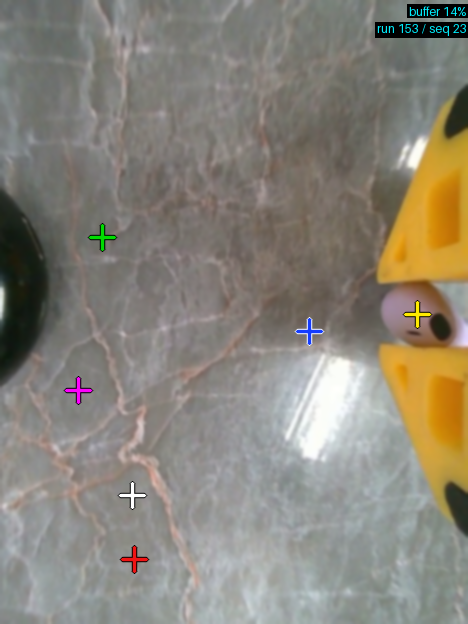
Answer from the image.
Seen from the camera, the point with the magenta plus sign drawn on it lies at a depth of 3.7 inches.
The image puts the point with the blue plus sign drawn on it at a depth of 4.0 inches.
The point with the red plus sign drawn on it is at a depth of 4.1 inches.
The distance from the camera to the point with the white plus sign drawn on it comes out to 4.0 inches.
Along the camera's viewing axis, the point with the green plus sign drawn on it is 3.5 inches out.
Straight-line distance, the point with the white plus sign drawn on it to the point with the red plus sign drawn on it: 0.7 inches.
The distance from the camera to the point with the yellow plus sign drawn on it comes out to 3.3 inches.
